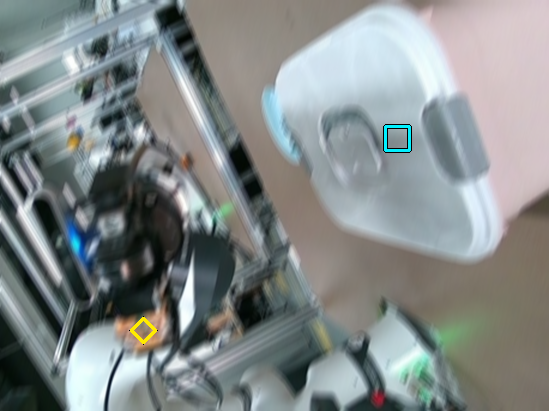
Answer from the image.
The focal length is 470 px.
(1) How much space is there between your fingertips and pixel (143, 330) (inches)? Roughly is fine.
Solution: roughly 13 inches
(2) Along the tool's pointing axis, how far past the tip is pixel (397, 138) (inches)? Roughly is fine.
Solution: About 11 inches, forward only.
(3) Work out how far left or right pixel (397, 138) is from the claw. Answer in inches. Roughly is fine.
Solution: 7 inches to the right, roughly.
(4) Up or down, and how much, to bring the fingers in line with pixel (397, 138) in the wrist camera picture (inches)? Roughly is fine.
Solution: Move 5 inches up.
